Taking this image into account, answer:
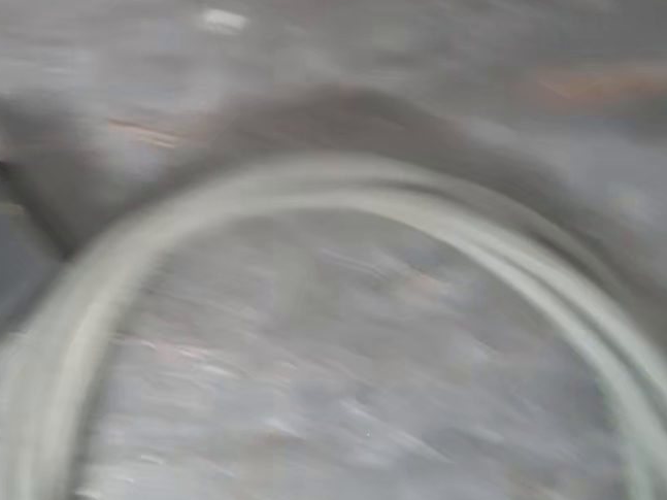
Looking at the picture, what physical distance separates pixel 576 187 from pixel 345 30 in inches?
2.69

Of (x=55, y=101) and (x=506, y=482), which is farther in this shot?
(x=506, y=482)

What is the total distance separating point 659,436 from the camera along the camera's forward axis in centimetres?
20.5

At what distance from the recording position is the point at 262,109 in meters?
0.189

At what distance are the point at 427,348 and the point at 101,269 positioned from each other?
0.090 metres

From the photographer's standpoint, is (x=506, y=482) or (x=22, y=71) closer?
(x=22, y=71)

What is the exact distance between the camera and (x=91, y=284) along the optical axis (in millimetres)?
188

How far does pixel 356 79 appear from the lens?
0.190 m

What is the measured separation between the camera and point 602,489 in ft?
0.672

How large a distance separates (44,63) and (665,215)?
164 millimetres

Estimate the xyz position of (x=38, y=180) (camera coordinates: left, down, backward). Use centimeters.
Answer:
(8.4, -1.9, -18.4)

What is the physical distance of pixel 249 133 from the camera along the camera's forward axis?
18.9cm

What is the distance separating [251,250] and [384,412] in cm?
5.4

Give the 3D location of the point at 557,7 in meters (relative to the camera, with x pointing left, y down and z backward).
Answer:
(-0.051, -0.056, -0.194)

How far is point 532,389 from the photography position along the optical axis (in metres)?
0.201

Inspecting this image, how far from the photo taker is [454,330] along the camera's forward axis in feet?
0.650

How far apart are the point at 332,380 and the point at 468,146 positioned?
0.221 ft

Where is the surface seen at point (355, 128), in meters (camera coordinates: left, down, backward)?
(-0.003, -0.030, -0.191)

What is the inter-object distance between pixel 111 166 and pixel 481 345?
10.8 centimetres

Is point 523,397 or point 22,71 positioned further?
point 523,397

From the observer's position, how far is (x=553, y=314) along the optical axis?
200 mm
